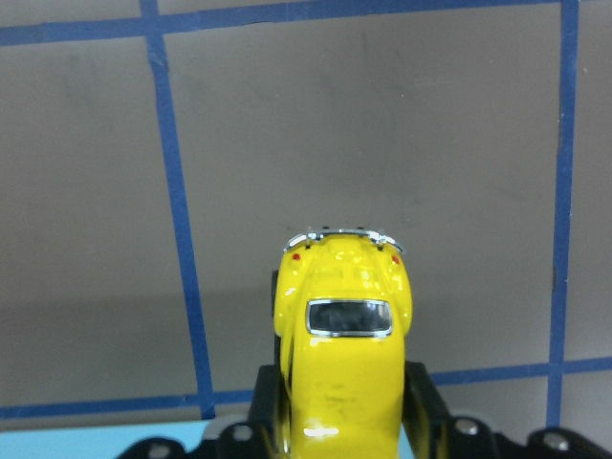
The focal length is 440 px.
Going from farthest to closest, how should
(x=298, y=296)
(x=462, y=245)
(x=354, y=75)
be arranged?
(x=462, y=245) > (x=354, y=75) > (x=298, y=296)

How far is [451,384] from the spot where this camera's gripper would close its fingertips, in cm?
17.2

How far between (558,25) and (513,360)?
21.2cm

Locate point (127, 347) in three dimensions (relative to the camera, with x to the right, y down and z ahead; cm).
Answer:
(-12.2, 8.0, 29.2)

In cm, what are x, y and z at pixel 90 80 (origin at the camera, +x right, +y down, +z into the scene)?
(-12.9, -8.5, 25.7)

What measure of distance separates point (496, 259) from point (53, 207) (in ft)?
0.919

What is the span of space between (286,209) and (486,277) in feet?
0.447

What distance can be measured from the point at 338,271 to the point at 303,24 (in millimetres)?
167

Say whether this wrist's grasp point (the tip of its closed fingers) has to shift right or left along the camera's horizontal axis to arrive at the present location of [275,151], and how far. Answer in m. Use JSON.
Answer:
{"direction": "left", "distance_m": 0.033}

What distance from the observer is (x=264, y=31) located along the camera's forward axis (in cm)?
25.3

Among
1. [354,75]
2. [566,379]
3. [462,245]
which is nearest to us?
[354,75]

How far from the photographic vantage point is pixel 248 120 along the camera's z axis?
0.864 feet

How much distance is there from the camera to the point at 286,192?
27.2cm

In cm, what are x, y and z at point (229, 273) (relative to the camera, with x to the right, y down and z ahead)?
(-5.3, 3.0, 28.2)

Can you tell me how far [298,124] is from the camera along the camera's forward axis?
264mm

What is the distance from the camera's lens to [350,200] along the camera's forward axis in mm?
274

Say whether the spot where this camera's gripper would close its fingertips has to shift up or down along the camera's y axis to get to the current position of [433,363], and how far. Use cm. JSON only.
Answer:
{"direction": "down", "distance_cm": 3.2}

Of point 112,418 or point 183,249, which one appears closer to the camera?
point 183,249

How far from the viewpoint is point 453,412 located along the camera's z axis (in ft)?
0.400

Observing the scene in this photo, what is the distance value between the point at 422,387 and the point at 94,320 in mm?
233

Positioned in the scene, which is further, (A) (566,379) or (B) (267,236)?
(A) (566,379)

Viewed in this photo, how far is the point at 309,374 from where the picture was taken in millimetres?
138

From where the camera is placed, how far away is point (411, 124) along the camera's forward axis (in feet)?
0.870

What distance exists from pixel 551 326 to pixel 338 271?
0.704 ft

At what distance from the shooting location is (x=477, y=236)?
0.280 meters

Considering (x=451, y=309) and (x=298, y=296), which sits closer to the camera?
(x=298, y=296)

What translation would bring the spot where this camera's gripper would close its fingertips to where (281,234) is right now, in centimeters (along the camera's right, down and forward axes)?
(-3.0, -5.5, 11.8)
